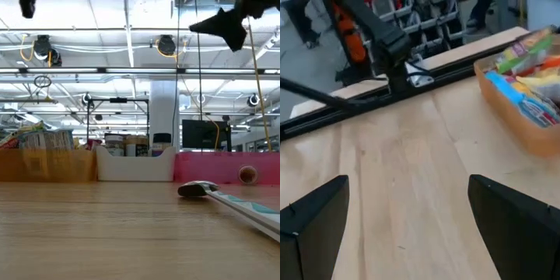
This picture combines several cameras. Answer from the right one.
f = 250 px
How far sideways must you move the gripper to be aligned with the packets at (554, 78)? Give it in millimetres.
right by 256 millimeters
What up/down adjustment of the end effector, in its own frame, centers it on the packets at (554, 78)? Give it in millimetres.
up by 13 millimeters
would 100 millimeters of forward travel leave the gripper short of the packets at (554, 78)
(Y/N)
Y
